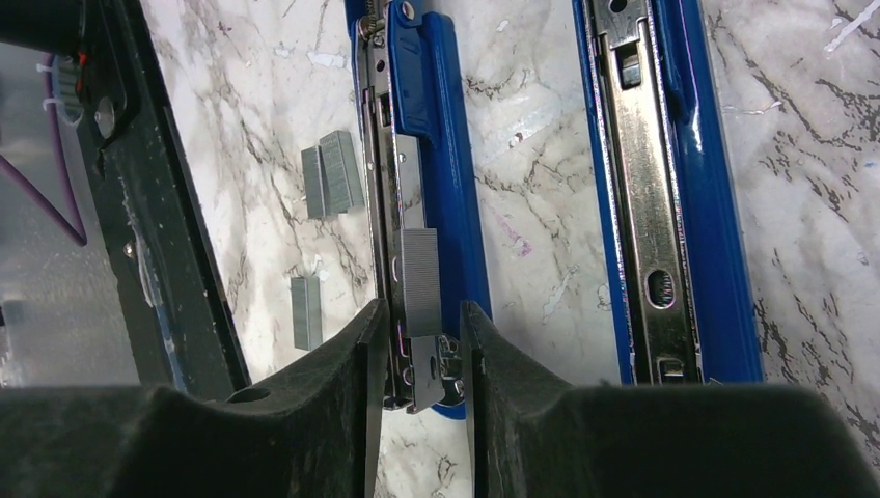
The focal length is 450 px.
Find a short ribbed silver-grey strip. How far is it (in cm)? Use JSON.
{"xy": [337, 145], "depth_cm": 19.8}
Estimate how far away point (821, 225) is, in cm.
11.2
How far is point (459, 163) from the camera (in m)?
0.161
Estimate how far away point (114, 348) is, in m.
0.377
